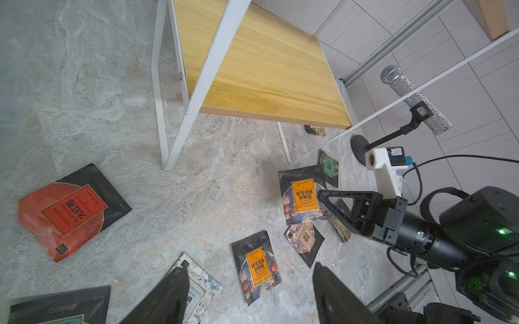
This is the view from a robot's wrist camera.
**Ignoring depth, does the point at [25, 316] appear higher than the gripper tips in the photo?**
no

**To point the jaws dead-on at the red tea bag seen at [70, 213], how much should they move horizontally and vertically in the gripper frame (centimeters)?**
left 22.1 centimetres; down 5.5 centimetres

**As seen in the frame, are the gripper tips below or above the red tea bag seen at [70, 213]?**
below

